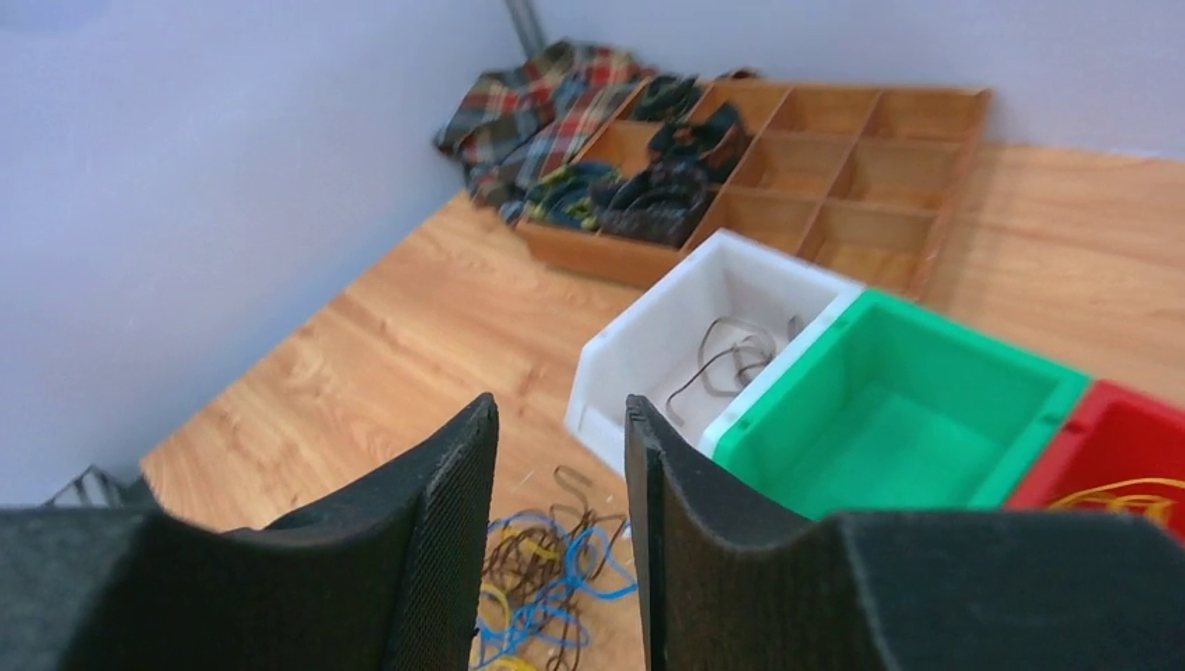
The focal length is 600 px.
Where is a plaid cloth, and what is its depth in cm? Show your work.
Position in the image: (533, 111)
Edge pixels: (467, 180), (592, 45)
Size in pixels = sqrt((592 - 467)**2 + (180 - 45)**2) = 184 px
Actual size ~ 23.7 cm
Depth = focal length * actual size / size in pixels = 600 * 23.7 / 184 = 77.3 cm
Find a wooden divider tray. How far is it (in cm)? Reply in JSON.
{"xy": [837, 192], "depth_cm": 50.8}
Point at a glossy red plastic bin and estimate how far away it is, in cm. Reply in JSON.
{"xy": [1108, 467], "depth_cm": 29.8}
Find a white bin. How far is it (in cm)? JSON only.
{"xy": [738, 280], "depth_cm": 45.0}
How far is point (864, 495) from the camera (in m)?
0.362
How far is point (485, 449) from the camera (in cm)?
12.4
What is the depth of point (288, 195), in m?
0.676
